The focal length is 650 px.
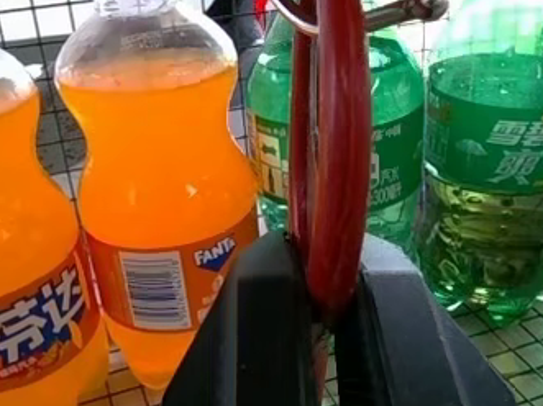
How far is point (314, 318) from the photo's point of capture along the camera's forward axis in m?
0.07

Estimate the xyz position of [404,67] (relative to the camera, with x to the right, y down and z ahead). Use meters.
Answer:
(0.047, -0.049, 0.232)

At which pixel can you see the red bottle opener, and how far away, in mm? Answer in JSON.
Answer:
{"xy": [332, 105], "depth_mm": 66}

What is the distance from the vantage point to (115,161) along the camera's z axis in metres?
0.21

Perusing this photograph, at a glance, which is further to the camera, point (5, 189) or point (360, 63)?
point (5, 189)

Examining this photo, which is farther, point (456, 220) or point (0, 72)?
point (456, 220)

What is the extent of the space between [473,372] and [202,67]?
0.16 meters

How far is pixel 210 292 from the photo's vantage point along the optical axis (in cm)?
22.0

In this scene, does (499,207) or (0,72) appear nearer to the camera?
(0,72)

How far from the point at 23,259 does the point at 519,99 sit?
0.587 feet

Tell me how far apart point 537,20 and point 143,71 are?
0.14m

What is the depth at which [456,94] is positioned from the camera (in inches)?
9.61

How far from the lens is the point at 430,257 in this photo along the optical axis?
278 mm

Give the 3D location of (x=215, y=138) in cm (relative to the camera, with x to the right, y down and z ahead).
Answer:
(-1.9, -2.2, 21.5)

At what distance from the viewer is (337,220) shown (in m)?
0.07

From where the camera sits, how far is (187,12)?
0.21 meters

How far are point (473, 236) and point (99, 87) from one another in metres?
0.16

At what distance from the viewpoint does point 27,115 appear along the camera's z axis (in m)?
0.20
